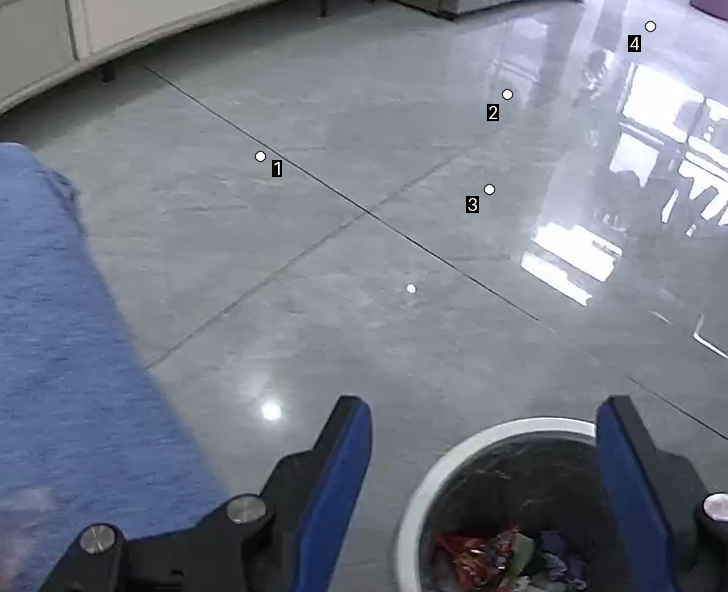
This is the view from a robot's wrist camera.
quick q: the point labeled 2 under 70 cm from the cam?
No.

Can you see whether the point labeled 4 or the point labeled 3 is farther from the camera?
The point labeled 4.

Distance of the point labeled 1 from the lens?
111.9 cm.

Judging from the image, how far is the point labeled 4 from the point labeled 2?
141.8 cm.

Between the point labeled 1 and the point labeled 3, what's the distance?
50.2 cm.

